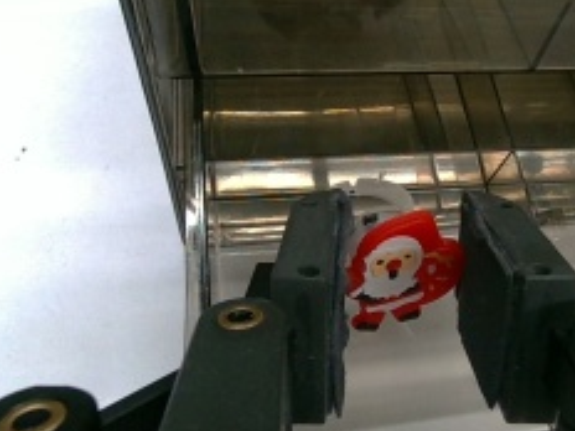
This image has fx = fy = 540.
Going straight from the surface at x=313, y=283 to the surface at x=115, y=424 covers 0.031 m.
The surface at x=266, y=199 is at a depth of 0.172 m.
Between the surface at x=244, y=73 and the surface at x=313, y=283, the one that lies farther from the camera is the surface at x=244, y=73.
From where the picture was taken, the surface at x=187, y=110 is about 0.113 m away.
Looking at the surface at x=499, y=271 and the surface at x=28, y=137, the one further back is the surface at x=28, y=137.
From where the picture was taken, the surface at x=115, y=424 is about 0.070 m away.
